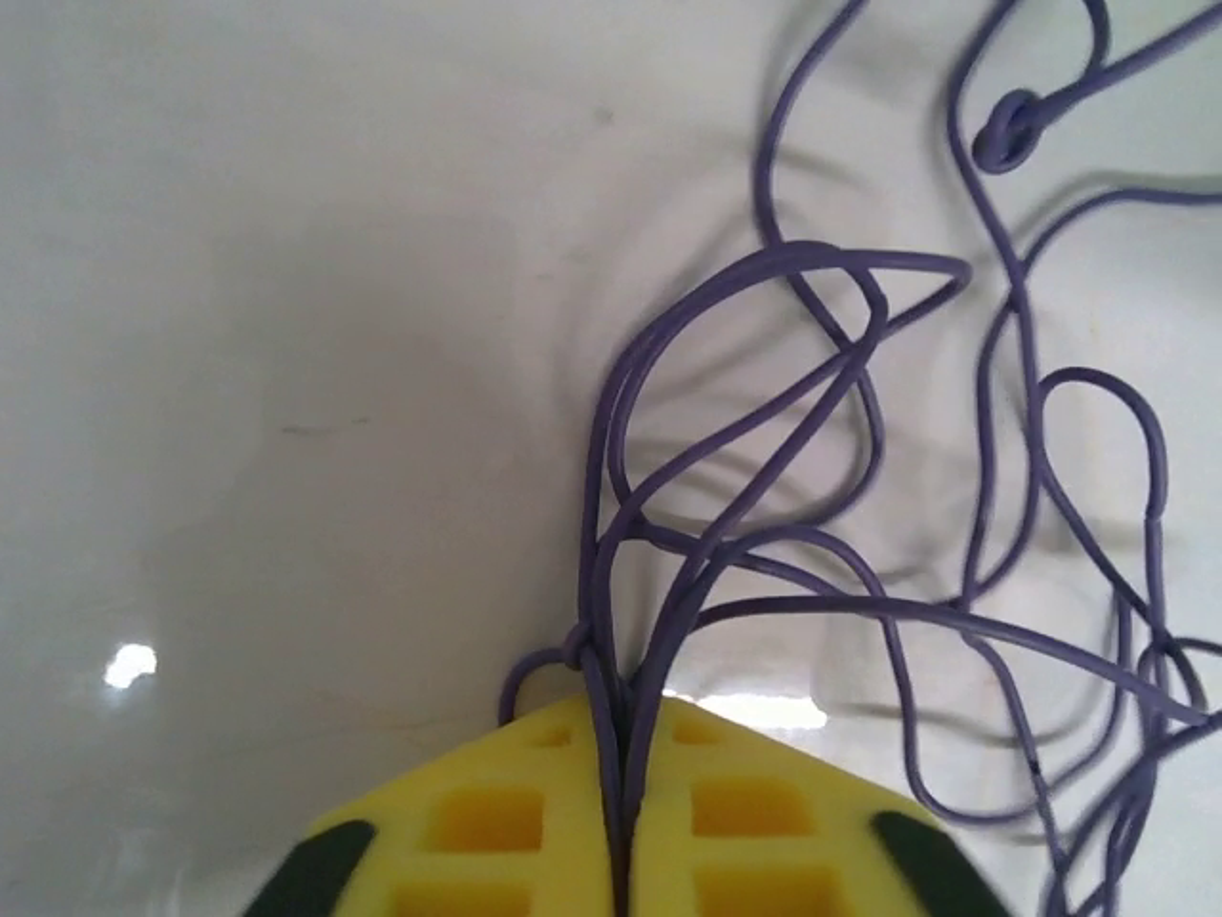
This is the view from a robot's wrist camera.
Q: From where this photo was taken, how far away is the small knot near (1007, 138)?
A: 9.7 cm
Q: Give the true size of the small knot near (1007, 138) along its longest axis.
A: 1.2 cm
